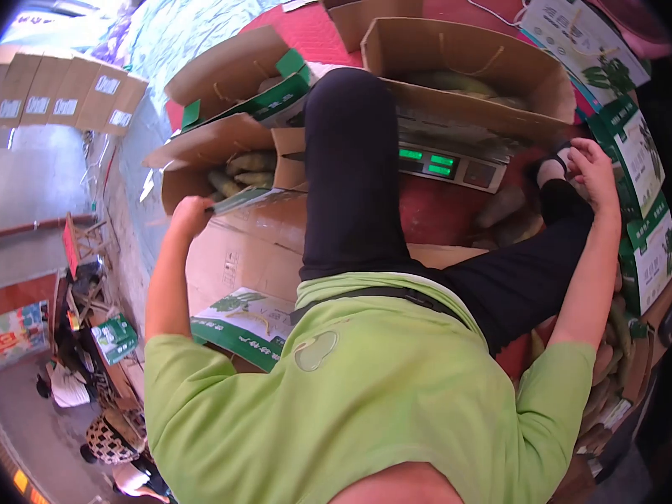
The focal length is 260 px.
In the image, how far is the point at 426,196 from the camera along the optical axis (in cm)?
67.3

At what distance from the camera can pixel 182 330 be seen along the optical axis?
0.31 metres

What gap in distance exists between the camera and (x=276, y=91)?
0.39 m

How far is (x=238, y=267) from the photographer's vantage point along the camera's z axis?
33.63 inches

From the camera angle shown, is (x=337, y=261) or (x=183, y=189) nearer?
(x=337, y=261)

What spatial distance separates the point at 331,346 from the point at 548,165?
0.66 m

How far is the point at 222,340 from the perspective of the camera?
1.639ft

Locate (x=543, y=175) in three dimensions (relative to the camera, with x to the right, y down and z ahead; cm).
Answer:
(50.7, -18.6, 45.7)

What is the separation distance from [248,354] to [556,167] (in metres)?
0.84

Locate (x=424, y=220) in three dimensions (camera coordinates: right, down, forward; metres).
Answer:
(0.250, -0.089, 0.697)

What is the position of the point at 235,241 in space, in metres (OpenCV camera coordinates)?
(-0.344, -0.036, 0.838)

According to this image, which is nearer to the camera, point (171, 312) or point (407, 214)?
point (171, 312)

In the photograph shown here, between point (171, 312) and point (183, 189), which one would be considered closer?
point (171, 312)

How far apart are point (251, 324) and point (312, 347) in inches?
15.82

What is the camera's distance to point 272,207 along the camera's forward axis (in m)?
0.78

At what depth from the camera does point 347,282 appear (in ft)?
1.23

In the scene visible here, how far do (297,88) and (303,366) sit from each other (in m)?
0.46

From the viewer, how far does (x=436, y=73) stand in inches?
17.03

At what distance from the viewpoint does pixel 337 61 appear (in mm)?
663

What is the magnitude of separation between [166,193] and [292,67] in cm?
46.1

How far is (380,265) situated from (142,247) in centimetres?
121.9
